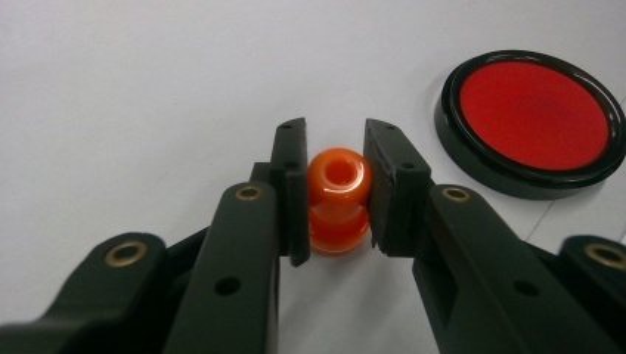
Q1. Measure how much further back the point at (x=390, y=139) is relative to the point at (x=455, y=208). Use mm.
A1. 24

Q2. Measure how much further back the point at (x=490, y=25) is relative to the point at (x=337, y=154). Use mm.
A2. 71

Q3. Depth estimate for the point at (x=594, y=124), please. Use mm.
A3. 119

